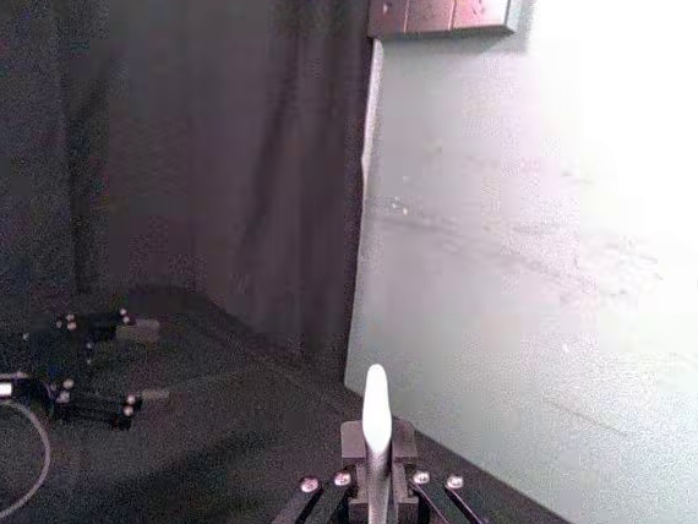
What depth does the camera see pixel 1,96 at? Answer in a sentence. Pixel 1,96 has a depth from the camera of 617 mm.
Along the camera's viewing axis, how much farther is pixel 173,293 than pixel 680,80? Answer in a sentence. The difference in camera distance, pixel 173,293 minus pixel 680,80, is 266 mm.
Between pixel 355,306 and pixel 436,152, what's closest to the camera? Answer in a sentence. Comparing pixel 355,306 with pixel 436,152, the nearer to the camera is pixel 436,152.
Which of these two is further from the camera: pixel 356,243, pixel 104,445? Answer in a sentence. Of pixel 356,243 and pixel 104,445, the camera is farther from pixel 356,243.
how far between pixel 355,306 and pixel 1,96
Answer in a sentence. A straight line from pixel 355,306 to pixel 1,96 would be 661 mm long.
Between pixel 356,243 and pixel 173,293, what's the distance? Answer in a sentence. The distance separating pixel 356,243 and pixel 173,293 is roughly 340 mm.
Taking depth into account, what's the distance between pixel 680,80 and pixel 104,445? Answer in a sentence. The vector from pixel 680,80 to pixel 104,445 has a length of 735 mm.
